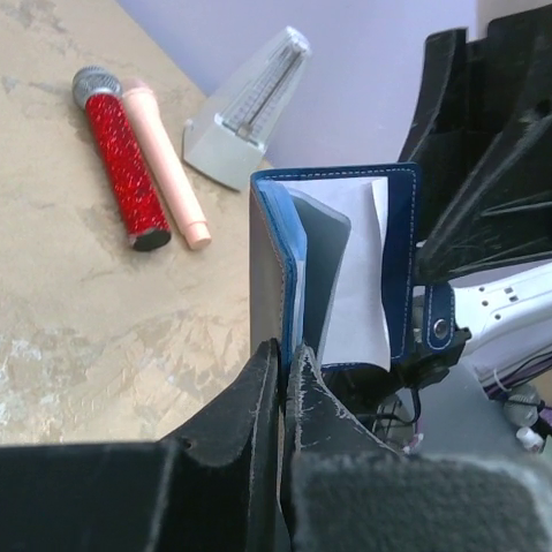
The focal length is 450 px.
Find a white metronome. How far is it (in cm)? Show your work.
Position in the image: (227, 135)
Edges: (206, 176), (276, 36)
Size in pixels = √((276 - 206)² + (176 - 36)²) = 157 px
Physical size ≈ 19.2 cm
Depth = focal length · physical size / size in pixels = 450 · 19.2 / 157 = 55.0 cm
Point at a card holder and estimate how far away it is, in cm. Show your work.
Position in the image: (332, 229)
Edges: (335, 167), (335, 369)
Size in pixels = 369 - 167 = 202 px
Physical size ≈ 9.1 cm
Depth = focal length · physical size / size in pixels = 450 · 9.1 / 202 = 20.3 cm
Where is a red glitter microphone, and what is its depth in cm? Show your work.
Position in the image: (97, 89)
Edges: (104, 164), (140, 150)
Size in pixels = √((140 - 104)² + (164 - 150)²) = 39 px
Physical size ≈ 3.8 cm
Depth = focal length · physical size / size in pixels = 450 · 3.8 / 39 = 43.8 cm
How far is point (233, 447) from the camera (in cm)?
7.0
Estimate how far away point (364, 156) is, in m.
0.72
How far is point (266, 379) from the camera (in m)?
0.11
